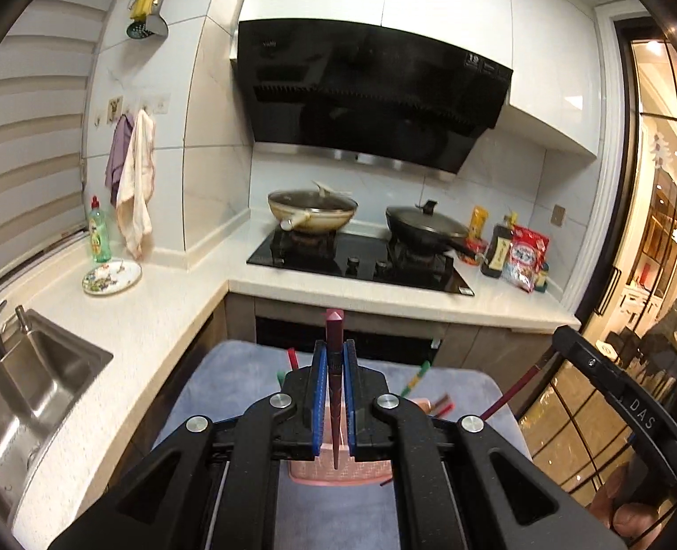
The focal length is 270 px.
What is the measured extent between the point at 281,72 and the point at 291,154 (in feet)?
1.475

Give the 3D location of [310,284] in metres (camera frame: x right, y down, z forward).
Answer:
(-0.078, 0.026, 0.773)

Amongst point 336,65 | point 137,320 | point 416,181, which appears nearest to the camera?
point 137,320

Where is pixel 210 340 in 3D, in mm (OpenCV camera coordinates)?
(-337, 172, 653)

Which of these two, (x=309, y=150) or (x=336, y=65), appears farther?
(x=309, y=150)

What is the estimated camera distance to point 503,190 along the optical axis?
1150 millimetres

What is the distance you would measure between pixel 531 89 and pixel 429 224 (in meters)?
0.651

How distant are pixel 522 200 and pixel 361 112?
946 millimetres

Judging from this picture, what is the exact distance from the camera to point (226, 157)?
866 mm

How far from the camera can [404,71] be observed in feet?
2.159

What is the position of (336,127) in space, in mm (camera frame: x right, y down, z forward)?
(-6, -577, 959)

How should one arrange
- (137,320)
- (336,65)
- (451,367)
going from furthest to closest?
(451,367)
(336,65)
(137,320)

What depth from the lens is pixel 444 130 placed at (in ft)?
2.941

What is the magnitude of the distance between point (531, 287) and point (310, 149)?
43.80 inches

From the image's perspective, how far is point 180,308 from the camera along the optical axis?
0.568 metres

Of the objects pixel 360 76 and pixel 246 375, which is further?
pixel 360 76

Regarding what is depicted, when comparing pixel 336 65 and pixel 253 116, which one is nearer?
pixel 336 65

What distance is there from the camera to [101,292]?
522mm

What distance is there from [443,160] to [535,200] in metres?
0.637

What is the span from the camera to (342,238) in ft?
3.777

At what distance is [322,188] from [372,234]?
0.421 meters

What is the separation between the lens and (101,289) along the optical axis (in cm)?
53.2

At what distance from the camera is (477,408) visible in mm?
495
